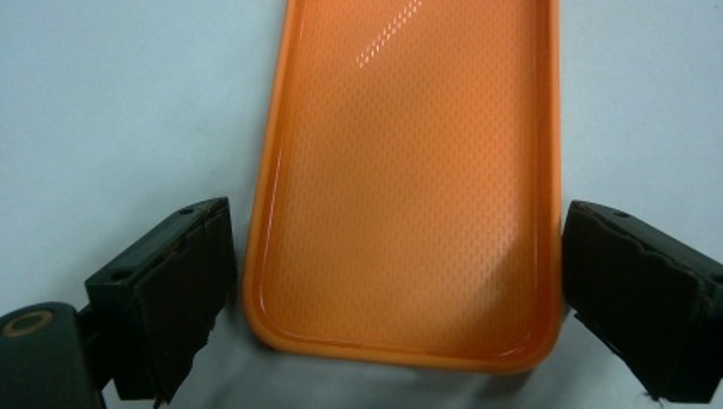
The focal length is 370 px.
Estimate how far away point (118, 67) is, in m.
0.112
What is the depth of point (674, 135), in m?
0.106
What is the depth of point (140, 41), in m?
0.114
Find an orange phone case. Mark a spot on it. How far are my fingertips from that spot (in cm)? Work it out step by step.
Where the fingertips would meet: at (393, 229), depth ≈ 11.4 cm
Orange phone case: at (403, 270), depth ≈ 9.6 cm
Ahead = object depth − fingertip depth = 9.6 − 11.4 = -1.8 cm
Right of the fingertips ≈ 0.1 cm
Down from the fingertips ≈ 0.9 cm
Total distance = √(ahead² + right² + down²) = √((-1.8)² + 0.1² + 0.9²) = 2.0 cm
